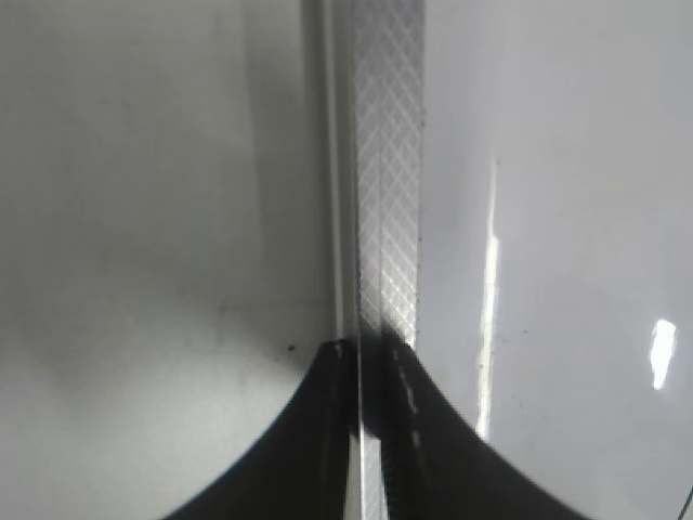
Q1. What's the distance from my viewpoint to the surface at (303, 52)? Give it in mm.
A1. It's roughly 98 mm from the lens.

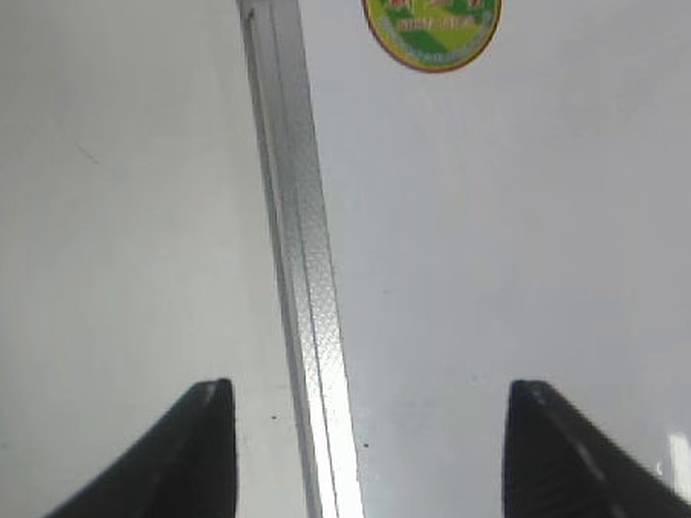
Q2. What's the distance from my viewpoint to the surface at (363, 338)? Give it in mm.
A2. It's roughly 288 mm from the lens.

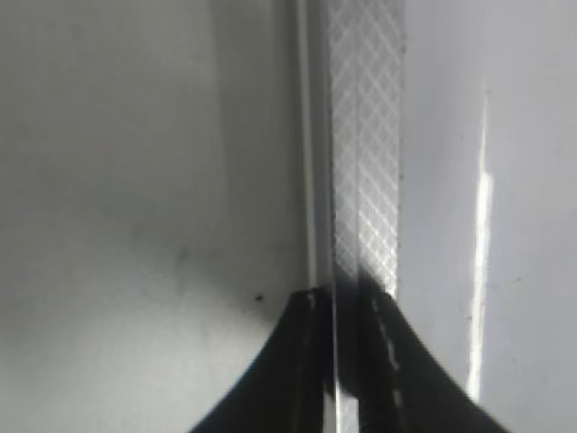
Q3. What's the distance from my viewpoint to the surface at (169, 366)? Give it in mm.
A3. It's roughly 120 mm from the lens.

